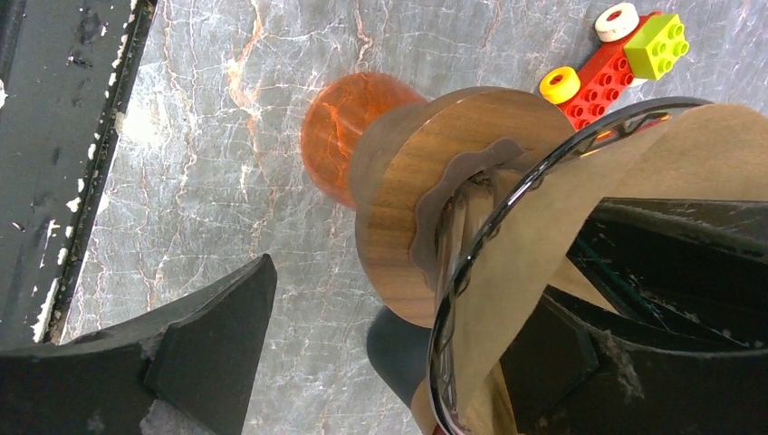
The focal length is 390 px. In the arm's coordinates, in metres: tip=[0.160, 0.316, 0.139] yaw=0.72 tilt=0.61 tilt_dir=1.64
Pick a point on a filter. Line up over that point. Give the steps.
Filter: pixel (543, 227)
Where the gripper would land: (378, 262)
Gap right in the image ≈ 0.006 m
Gap up in the image ≈ 0.044 m
Image right, in the arm's axes = (cos(yaw), sin(yaw)) = (cos(0.72), sin(0.72)) = (0.752, 0.659)
Image up, in the arm's axes = (-sin(yaw), cos(yaw)) = (-0.659, 0.752)
Move = gap right · image right + gap up · image up = 0.006 · (0.752, 0.659) + 0.044 · (-0.659, 0.752) = (-0.024, 0.037) m
Goal = tip + move = (0.160, 0.316) + (-0.024, 0.037) = (0.136, 0.353) m
Distance to move = √((-0.024)² + 0.037²) = 0.044 m
Lined up to begin with (within 0.02 m)? 0.044 ≥ 0.02, so no
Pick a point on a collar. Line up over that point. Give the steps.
Collar: pixel (426, 181)
Where the gripper would land: (378, 262)
Gap right in the image ≈ 0.014 m
Gap up in the image ≈ 0.033 m
Image right, in the arm's axes = (cos(yaw), sin(yaw)) = (cos(0.72), sin(0.72)) = (0.752, 0.659)
Image up, in the arm's axes = (-sin(yaw), cos(yaw)) = (-0.659, 0.752)
Move = gap right · image right + gap up · image up = 0.014 · (0.752, 0.659) + 0.033 · (-0.659, 0.752) = (-0.011, 0.034) m
Goal = tip + move = (0.160, 0.316) + (-0.011, 0.034) = (0.149, 0.350) m
Distance to move = √((-0.011)² + 0.034²) = 0.036 m
Lined up to begin with (within 0.02 m)? 0.036 ≥ 0.02, so no
